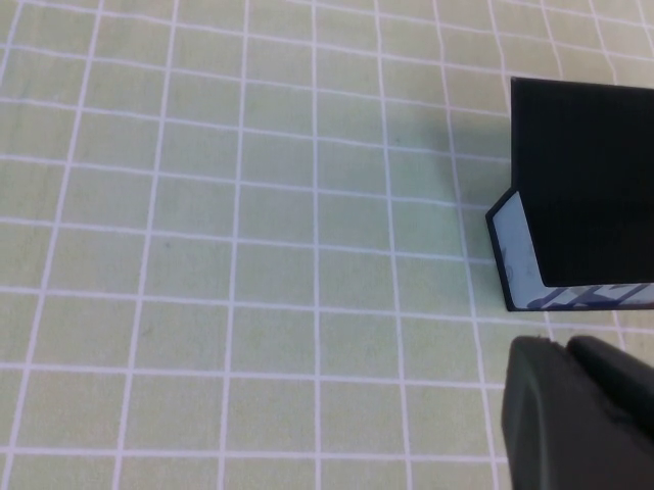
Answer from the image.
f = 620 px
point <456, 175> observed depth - 41.0 centimetres
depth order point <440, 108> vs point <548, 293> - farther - Point <440, 108>
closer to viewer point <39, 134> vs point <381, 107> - Point <39, 134>
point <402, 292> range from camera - 36.2 centimetres
